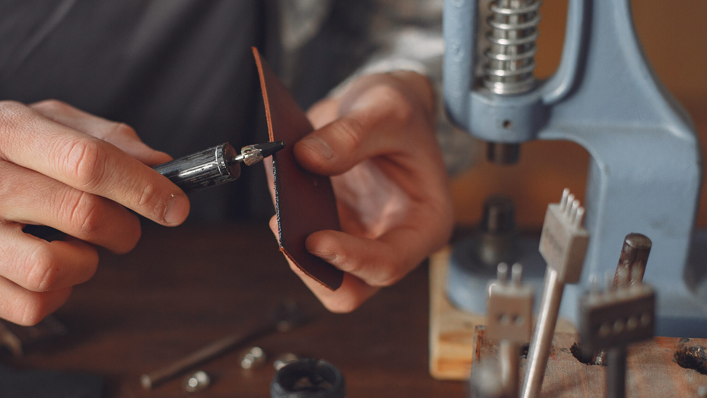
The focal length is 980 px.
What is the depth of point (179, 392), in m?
0.459
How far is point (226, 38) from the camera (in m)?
0.607
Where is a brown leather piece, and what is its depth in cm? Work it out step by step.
Pixel: (296, 182)
Opposite edges: (255, 47), (323, 285)
Size in pixels = √((323 − 255)² + (285 − 47)²) = 248 px
Physical size ≈ 10.2 cm
Distance = focal length × physical size / size in pixels = 980 × 10.2 / 248 = 40.3 cm
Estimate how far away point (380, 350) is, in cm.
48.2
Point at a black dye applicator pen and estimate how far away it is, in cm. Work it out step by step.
Pixel: (214, 165)
Opposite edges: (163, 175), (284, 146)
Size in pixels = √((284 − 163)² + (175 − 146)²) = 124 px
Physical size ≈ 4.9 cm
Distance = focal length × physical size / size in pixels = 980 × 4.9 / 124 = 38.7 cm
